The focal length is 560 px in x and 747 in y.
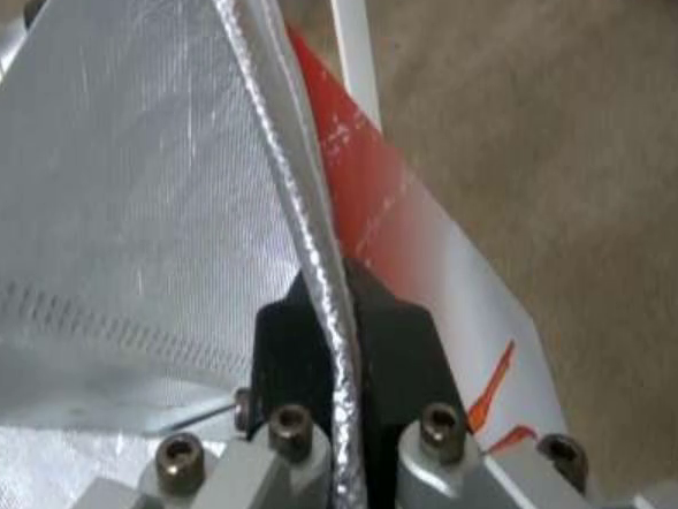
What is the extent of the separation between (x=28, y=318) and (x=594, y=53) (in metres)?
1.051

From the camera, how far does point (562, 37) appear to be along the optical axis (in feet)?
3.485

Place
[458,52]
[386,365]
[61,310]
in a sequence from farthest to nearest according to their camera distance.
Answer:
[458,52] → [61,310] → [386,365]

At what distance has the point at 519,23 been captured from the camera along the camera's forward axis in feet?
3.668

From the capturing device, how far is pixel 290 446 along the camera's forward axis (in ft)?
0.303

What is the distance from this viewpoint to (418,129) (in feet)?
3.432

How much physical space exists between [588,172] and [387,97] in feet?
1.288

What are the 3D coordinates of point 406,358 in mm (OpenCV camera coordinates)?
(13, 15, 109)

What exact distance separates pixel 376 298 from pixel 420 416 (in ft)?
0.095

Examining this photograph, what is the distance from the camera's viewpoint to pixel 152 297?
0.559 feet

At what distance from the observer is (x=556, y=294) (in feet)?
2.583

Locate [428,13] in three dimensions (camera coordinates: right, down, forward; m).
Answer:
(0.190, -0.388, 1.225)

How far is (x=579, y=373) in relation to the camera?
2.347ft

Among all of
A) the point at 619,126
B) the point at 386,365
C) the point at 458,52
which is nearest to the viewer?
the point at 386,365

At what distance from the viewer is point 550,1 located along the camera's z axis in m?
1.127

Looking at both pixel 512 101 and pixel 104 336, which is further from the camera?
pixel 512 101

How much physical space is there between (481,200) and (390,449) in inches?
33.58

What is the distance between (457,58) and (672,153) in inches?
15.90

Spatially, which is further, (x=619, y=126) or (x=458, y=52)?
(x=458, y=52)

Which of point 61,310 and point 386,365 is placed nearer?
point 386,365

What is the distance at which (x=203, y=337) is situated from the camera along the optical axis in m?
0.177

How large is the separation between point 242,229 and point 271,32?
61 mm

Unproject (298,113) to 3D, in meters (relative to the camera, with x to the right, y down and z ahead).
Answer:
(-0.008, -0.022, 0.114)
